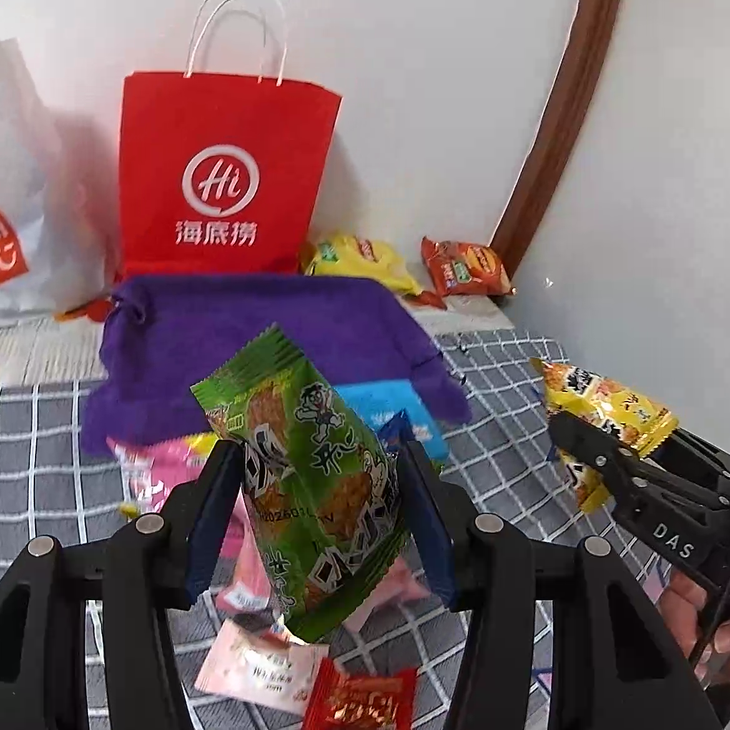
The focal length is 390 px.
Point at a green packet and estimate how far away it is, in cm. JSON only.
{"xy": [319, 481], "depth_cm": 9.4}
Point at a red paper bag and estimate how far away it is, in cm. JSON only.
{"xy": [225, 168], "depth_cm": 37.0}
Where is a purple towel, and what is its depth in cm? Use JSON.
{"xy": [241, 311], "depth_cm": 45.2}
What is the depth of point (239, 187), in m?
0.39
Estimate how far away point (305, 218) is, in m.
0.44
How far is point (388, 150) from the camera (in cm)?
52.3
